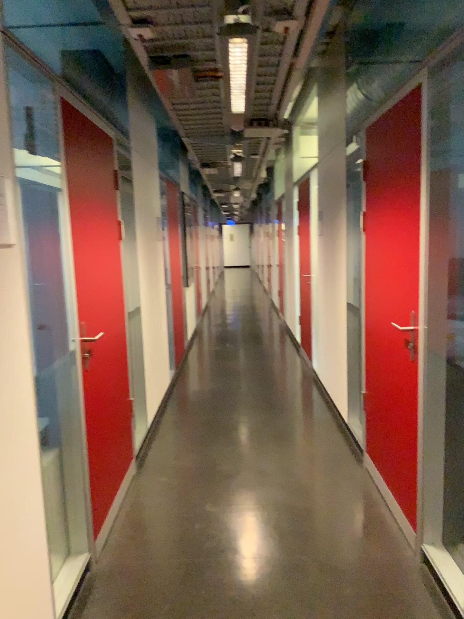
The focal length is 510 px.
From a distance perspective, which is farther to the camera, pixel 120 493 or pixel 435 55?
pixel 120 493

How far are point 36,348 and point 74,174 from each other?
801 millimetres

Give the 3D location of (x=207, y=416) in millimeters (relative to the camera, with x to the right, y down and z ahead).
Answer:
(-197, 964, 4363)

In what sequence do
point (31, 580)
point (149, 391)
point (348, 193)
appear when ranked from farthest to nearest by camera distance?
point (149, 391) > point (348, 193) > point (31, 580)

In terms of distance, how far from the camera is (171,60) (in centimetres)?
237

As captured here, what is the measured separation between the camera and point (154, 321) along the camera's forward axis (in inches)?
176

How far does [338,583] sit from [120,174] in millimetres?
2625

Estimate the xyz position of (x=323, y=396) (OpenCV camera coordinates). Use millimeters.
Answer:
(799, 807, 4406)

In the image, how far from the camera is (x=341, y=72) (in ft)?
12.3

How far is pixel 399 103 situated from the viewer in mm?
2379

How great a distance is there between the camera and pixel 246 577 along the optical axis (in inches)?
88.7

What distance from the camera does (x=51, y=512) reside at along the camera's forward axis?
2.14 metres

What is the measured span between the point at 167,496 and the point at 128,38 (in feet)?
7.89

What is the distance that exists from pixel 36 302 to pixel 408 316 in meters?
1.63

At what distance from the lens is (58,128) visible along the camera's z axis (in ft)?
7.02

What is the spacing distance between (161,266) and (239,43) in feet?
9.64

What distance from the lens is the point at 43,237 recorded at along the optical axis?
2.13 m

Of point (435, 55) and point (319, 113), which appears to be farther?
point (319, 113)

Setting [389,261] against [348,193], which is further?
[348,193]

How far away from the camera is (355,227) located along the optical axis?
128 inches

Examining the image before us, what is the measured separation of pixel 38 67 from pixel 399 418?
7.49 ft

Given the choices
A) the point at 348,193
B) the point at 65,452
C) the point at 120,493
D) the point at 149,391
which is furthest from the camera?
the point at 149,391

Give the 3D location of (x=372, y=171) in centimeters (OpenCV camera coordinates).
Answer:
(78, -73, 284)
